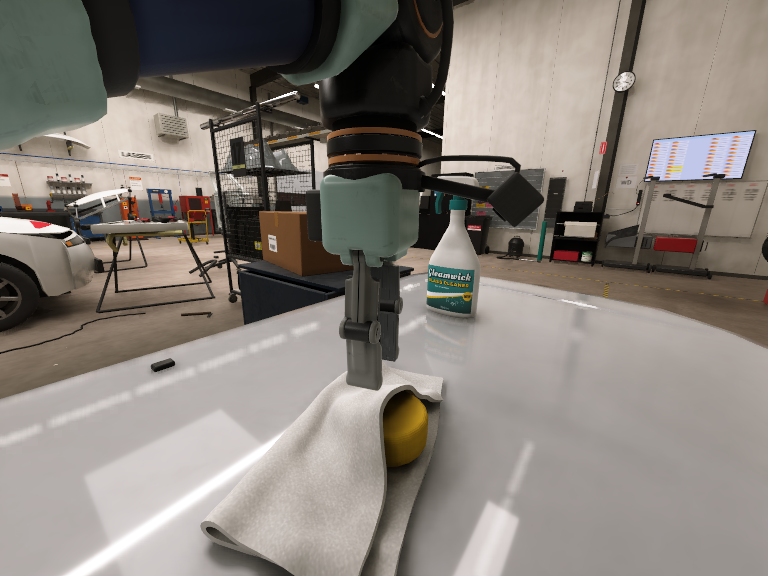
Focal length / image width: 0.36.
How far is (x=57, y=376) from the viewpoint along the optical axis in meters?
1.957

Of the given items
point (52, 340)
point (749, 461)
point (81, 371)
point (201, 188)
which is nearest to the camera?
point (749, 461)

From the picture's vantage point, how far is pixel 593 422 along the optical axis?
0.307 metres

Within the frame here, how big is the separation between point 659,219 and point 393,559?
303.51 inches

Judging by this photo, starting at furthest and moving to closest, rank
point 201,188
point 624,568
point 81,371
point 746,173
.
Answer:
point 201,188 > point 746,173 > point 81,371 > point 624,568

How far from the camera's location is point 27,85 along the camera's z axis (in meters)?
0.062

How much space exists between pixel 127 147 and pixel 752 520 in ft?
43.359

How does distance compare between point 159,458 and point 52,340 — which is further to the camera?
point 52,340

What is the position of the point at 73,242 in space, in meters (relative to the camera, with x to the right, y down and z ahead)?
(-3.151, -0.462, 3.043)

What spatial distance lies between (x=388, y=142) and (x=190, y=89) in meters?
13.238

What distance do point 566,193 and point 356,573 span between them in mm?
7796

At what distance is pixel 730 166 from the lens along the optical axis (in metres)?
4.973

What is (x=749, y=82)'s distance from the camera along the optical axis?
4.746 meters

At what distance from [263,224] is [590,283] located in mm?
4866

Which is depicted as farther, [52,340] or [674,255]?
[674,255]

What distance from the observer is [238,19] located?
0.098 meters

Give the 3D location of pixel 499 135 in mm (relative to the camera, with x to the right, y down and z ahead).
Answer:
(2726, -3599, 7076)

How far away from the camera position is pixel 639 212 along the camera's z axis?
229.44 inches

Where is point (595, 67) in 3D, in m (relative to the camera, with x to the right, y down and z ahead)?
(4.102, -4.276, 5.815)

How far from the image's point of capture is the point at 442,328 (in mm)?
543

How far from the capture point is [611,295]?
4.007 m

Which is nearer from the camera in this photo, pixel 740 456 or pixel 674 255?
pixel 740 456

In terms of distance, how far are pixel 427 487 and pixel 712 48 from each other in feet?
26.831
